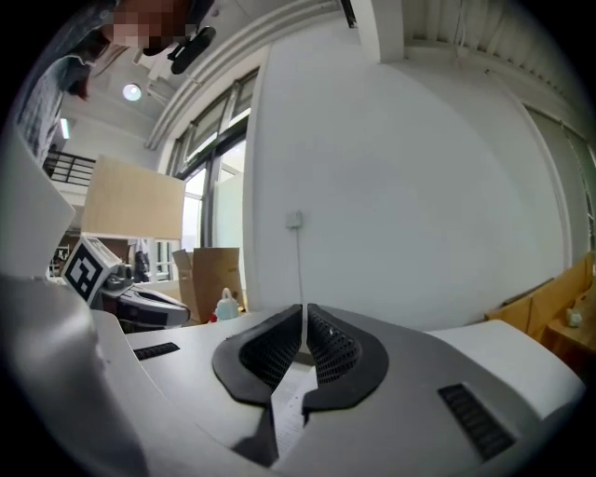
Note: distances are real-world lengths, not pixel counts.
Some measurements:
Q1. how far pixel (233,175) from pixel (335,258)
Tell me briefly.
A1. Approximately 167.8 cm.

Q2. Okay, how far behind pixel (312,149) does pixel (217,233) sit? Tell me briefly.
A2. Around 83.1 cm, I think.

Q3. How far into the scene is pixel (264,310), counting from the camera? Answer in a sentence.
A3. It's roughly 74.7 cm from the lens.

Q4. When you look at this picture and think about how far things are from the camera, which would you say is nearer, pixel (318,333) or pixel (233,175)? Answer in a sentence.
A4. Pixel (318,333) is closest.

Q5. What's the distance to pixel (407,223) from the camera position? Tell me briefly.
A5. Somewhere near 51.7 cm.

Q6. What distance is pixel (335,258) from the camera at? Answer in a sentence.
A6. That's 63.7 cm.

